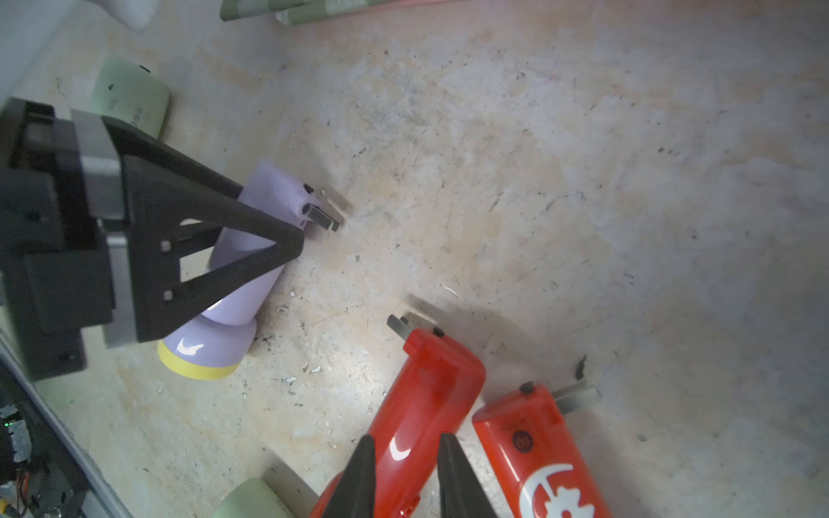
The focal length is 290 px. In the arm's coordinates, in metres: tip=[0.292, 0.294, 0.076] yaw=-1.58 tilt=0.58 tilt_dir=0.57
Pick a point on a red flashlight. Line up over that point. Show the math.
Red flashlight: at (435, 380)
Going straight down, the gripper lands at: (435, 404)
Error right in the image ~ 0.000 m
Error up in the image ~ 0.009 m
Image right, in the arm's axes = (cos(yaw), sin(yaw)) = (cos(-1.58), sin(-1.58)) = (-0.009, -1.000)
Image up, in the arm's axes = (-sin(yaw), cos(yaw)) = (1.000, -0.009)
Move = error right * image right + error up * image up = 0.000 * (-0.009, -1.000) + 0.009 * (1.000, -0.009) = (0.009, 0.000) m
Target = tip + move = (0.292, 0.294) + (0.009, 0.000) = (0.301, 0.294) m
Distance to move = sqrt(0.009**2 + 0.000**2) = 0.009 m
Already lined up (within 0.02 m)? 0.009 < 0.02, so yes
